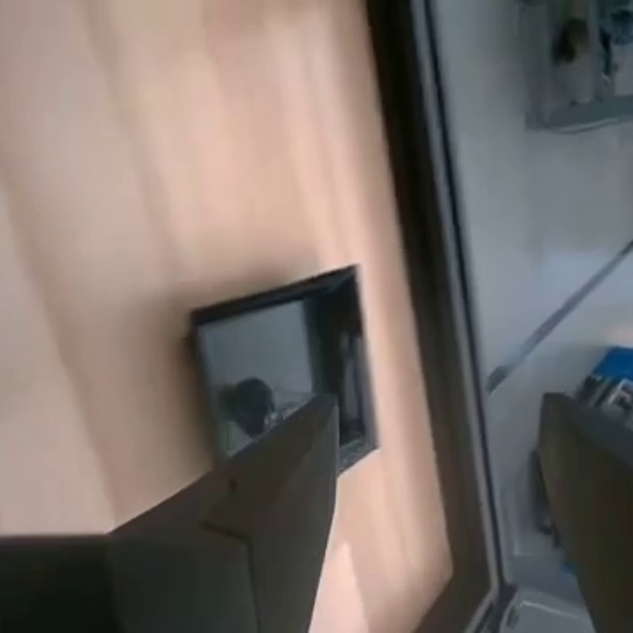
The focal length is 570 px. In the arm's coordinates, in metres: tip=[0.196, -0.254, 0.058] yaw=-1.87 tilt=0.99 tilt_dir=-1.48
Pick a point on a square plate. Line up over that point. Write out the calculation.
Square plate: at (280, 357)
Going straight down, the gripper lands at: (222, 385)
Error right in the picture ≈ 0.023 m
Error up in the picture ≈ 0.005 m
Picture right, in the arm's axes = (cos(yaw), sin(yaw)) = (cos(-1.87), sin(-1.87)) = (-0.295, -0.956)
Picture up, in the arm's axes = (-sin(yaw), cos(yaw)) = (0.956, -0.295)
Move = error right · picture right + error up · picture up = 0.023 · (-0.295, -0.956) + 0.005 · (0.956, -0.295) = (-0.002, -0.023) m
New position = tip + move = (0.196, -0.254) + (-0.002, -0.023) = (0.194, -0.277) m
Distance to move = √((-0.002)² + (-0.023)²) = 0.023 m
Lined up already (within 0.02 m)? 0.023 ≥ 0.02, so no
